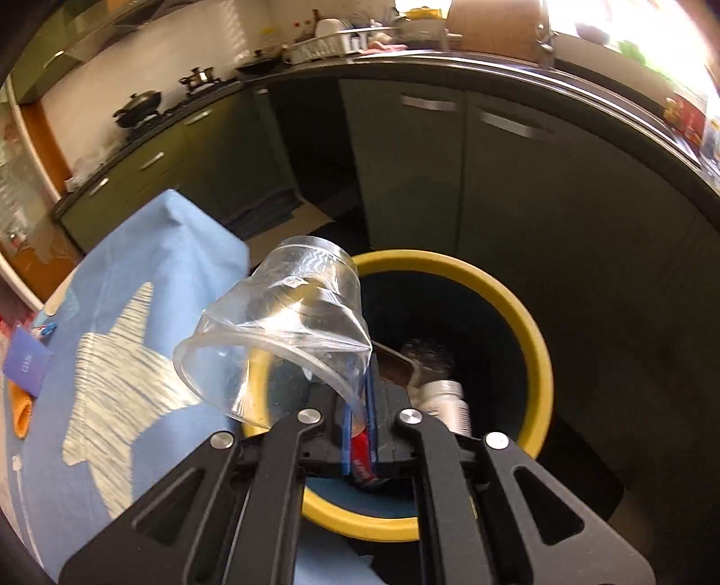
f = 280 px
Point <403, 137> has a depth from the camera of 21.1 in.
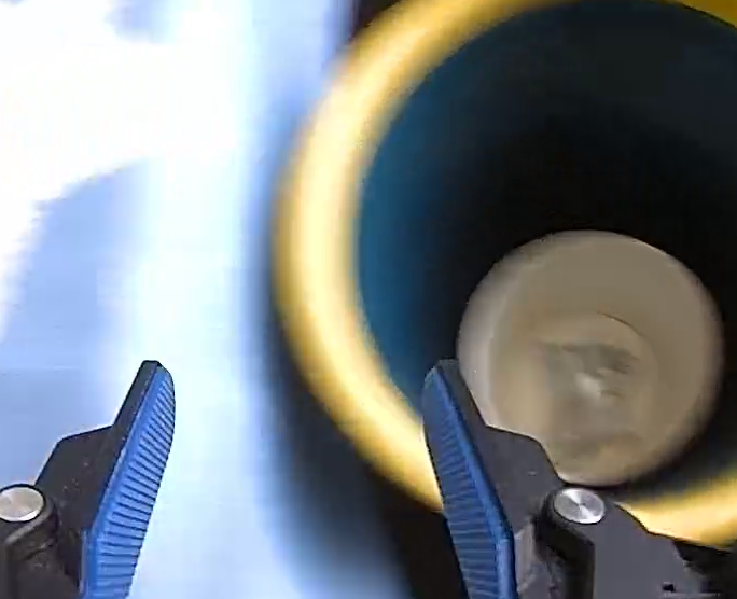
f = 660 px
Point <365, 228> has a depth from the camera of 10.0 in.
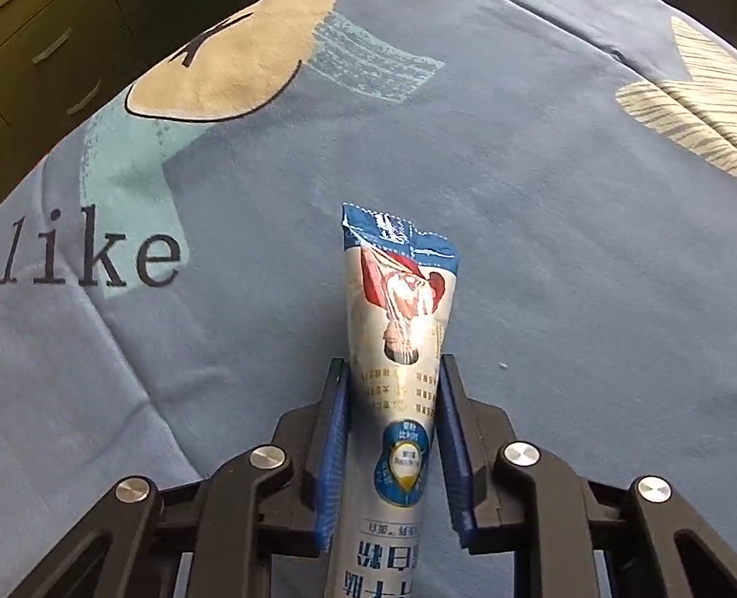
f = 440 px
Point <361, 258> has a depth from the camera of 4.6 in.
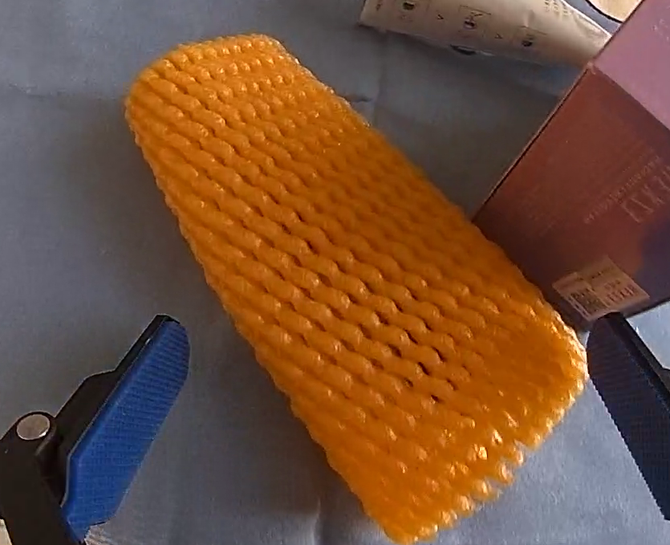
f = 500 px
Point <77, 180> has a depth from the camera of 5.5 in.
